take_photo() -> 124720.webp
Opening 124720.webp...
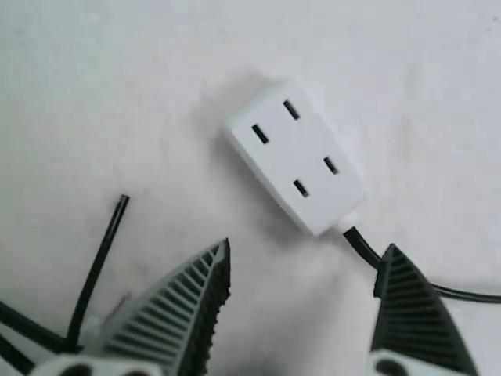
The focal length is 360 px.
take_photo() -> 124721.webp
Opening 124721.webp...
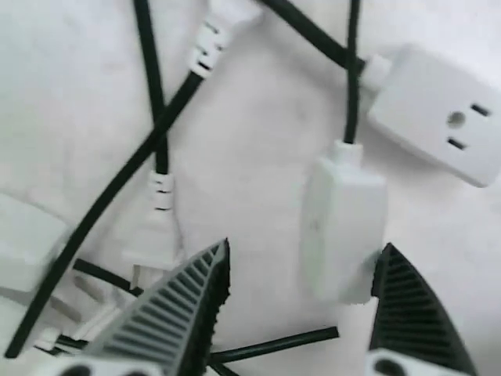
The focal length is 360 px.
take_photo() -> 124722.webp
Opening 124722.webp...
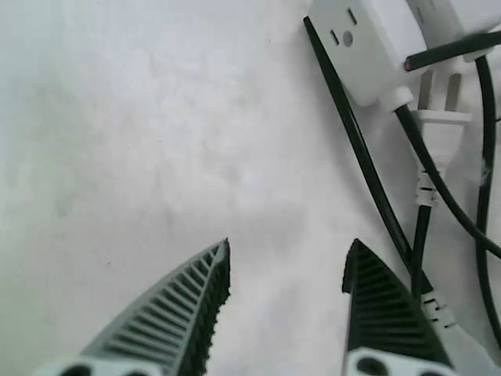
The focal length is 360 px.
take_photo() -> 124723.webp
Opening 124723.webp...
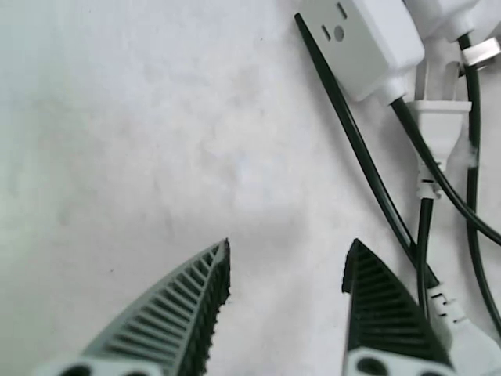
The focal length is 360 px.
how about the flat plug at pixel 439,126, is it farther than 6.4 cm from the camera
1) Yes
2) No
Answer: 1
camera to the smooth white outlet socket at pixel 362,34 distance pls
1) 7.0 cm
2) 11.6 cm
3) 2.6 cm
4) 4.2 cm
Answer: 2
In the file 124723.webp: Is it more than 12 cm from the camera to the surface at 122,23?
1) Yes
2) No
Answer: 1
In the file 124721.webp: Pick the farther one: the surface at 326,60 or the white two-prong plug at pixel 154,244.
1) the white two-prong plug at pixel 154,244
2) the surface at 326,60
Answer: 1
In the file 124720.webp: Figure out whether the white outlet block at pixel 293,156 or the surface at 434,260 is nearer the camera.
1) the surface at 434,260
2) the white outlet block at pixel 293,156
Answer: 2
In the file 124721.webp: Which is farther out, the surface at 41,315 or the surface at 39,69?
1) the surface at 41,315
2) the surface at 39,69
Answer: 1
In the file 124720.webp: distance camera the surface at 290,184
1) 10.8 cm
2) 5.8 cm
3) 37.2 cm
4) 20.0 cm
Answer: 1
